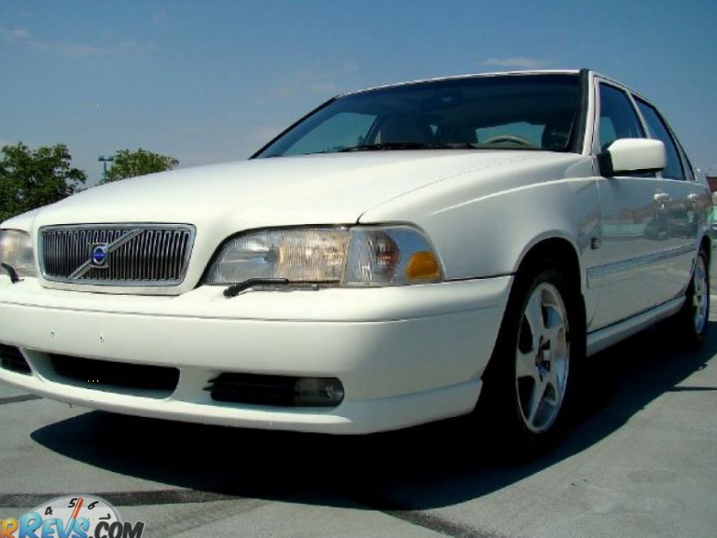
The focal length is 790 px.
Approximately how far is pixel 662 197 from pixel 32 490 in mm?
3388

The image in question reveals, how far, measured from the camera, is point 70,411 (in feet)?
11.9

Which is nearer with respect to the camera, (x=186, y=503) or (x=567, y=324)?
(x=186, y=503)

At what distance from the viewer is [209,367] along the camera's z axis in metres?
2.34

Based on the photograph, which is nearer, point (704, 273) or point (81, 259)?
point (81, 259)

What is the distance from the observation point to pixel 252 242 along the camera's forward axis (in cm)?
245

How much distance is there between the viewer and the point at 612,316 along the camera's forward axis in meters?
3.72

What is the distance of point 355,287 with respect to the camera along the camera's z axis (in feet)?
7.63

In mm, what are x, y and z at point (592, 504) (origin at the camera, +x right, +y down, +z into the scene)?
(725, 730, 2490)

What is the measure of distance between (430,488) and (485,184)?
103 centimetres

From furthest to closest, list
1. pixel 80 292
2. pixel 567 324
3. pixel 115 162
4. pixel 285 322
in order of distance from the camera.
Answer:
pixel 115 162, pixel 567 324, pixel 80 292, pixel 285 322

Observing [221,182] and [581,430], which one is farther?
[581,430]

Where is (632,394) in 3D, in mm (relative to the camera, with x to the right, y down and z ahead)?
(1371, 628, 4019)

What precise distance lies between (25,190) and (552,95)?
269ft

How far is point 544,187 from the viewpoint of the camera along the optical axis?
9.91 ft

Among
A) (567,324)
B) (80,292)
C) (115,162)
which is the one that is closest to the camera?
(80,292)

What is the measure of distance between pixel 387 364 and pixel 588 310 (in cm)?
143

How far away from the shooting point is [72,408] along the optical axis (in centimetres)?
369

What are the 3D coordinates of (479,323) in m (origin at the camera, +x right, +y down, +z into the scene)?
(0.39, 0.17, 2.54)

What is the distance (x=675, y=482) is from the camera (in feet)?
8.86

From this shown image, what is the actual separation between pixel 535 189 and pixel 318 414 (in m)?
1.23

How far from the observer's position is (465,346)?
2.49 metres

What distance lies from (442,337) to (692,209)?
10.7 feet
